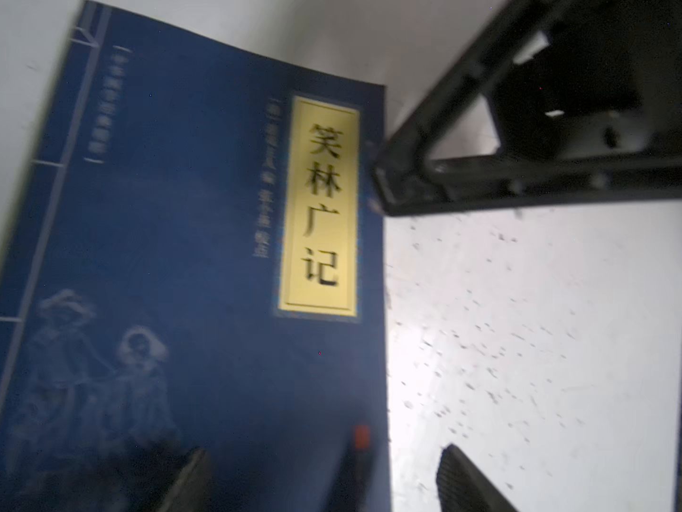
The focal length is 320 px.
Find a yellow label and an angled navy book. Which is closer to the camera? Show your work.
Yellow label: pixel (323, 164), depth ≈ 13.9 cm
Angled navy book: pixel (184, 325), depth ≈ 11.0 cm
Comparison: 11.0 < 13.9
Closer: angled navy book
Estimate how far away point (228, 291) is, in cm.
11.6
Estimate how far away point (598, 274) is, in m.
0.21
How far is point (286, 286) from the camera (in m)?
0.12
